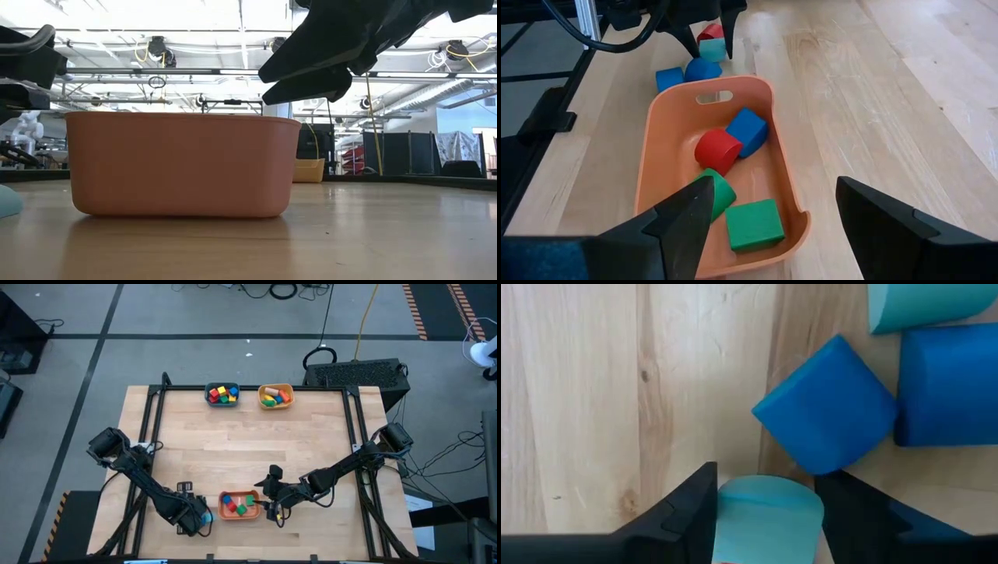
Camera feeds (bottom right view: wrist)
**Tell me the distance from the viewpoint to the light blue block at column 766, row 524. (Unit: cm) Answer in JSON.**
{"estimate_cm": 9.5}

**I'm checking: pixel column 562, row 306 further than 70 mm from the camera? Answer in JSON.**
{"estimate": true}

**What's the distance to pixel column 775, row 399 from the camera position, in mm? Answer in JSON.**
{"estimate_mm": 81}

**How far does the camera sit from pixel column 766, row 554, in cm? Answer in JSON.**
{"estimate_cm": 9.9}

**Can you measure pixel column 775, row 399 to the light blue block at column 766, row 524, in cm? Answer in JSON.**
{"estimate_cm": 4.2}

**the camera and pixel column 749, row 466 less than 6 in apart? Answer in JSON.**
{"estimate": true}

